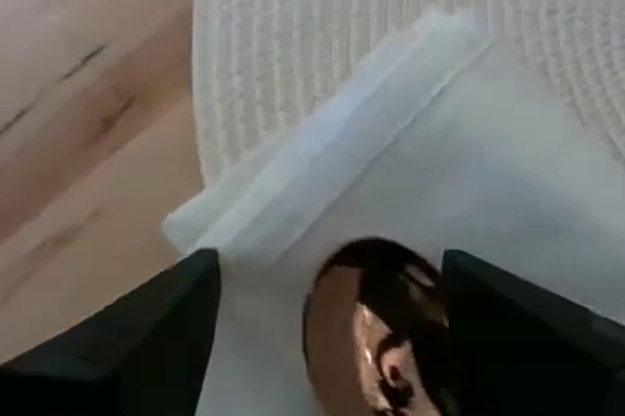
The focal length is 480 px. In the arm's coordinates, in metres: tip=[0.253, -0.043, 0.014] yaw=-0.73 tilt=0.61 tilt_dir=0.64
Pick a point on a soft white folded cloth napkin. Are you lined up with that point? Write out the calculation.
Soft white folded cloth napkin: at (459, 181)
Going straight down, the gripper lands at: (322, 271)
Offset right in the image ~ 0.037 m
Offset up in the image ~ 0.024 m
Image right, in the arm's axes = (cos(yaw), sin(yaw)) = (cos(-0.73), sin(-0.73)) = (0.745, -0.667)
Image up, in the arm's axes = (-sin(yaw), cos(yaw)) = (0.667, 0.745)
Move = offset right * image right + offset up * image up = 0.037 * (0.745, -0.667) + 0.024 * (0.667, 0.745) = (0.044, -0.007) m
New position = tip + move = (0.253, -0.043) + (0.044, -0.007) = (0.297, -0.050) m
Length of the move = sqrt(0.044**2 + (-0.007)**2) = 0.045 m
Lined up (within 0.02 m)? 0.045 >= 0.02, so no
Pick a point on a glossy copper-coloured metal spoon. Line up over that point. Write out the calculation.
Glossy copper-coloured metal spoon: at (379, 344)
Going straight down, the gripper lands at: (322, 271)
Offset right in the image ~ 0.014 m
Offset up in the image ~ -0.017 m
Image right, in the arm's axes = (cos(yaw), sin(yaw)) = (cos(-0.73), sin(-0.73)) = (0.745, -0.667)
Image up, in the arm's axes = (-sin(yaw), cos(yaw)) = (0.667, 0.745)
Move = offset right * image right + offset up * image up = 0.014 * (0.745, -0.667) + (-0.017) * (0.667, 0.745) = (-0.001, -0.022) m
New position = tip + move = (0.253, -0.043) + (-0.001, -0.022) = (0.252, -0.065) m
Length of the move = sqrt((-0.001)**2 + (-0.022)**2) = 0.022 m
Lined up before the move (within 0.02 m)? 0.022 >= 0.02, so no
